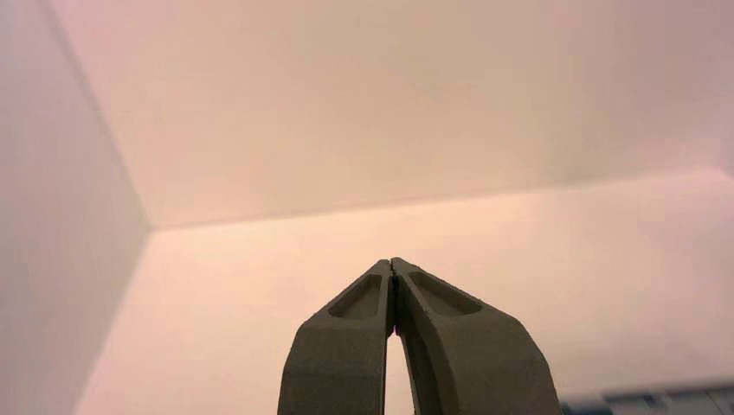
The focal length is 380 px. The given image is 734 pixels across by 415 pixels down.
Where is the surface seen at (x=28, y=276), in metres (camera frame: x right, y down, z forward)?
(-0.363, 0.072, 0.400)

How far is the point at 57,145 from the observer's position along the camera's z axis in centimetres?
46.2

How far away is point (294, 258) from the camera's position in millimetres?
596

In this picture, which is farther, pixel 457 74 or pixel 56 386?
pixel 457 74

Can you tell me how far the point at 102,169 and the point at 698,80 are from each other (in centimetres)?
96.6

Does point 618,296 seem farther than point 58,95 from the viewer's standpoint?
Yes

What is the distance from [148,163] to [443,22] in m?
0.494

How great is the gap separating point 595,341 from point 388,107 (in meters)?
0.434

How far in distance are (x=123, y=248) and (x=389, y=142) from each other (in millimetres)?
449

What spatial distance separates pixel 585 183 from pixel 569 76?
23.3 cm

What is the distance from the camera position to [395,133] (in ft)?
2.011

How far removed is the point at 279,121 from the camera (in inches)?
22.63

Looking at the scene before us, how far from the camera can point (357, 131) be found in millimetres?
602

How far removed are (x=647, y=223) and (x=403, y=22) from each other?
0.534 metres

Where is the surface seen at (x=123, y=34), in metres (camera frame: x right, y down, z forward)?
(-0.312, -0.226, 0.477)

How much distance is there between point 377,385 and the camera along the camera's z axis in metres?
0.069

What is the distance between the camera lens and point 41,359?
40.0 centimetres

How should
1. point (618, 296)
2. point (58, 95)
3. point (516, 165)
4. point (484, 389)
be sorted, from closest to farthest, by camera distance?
point (484, 389), point (58, 95), point (618, 296), point (516, 165)

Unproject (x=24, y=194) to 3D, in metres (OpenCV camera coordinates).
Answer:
(-0.375, -0.016, 0.408)

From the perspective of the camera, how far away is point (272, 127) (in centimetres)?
58.0

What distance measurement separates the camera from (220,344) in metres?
0.486

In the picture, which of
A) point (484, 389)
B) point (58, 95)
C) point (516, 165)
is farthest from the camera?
point (516, 165)
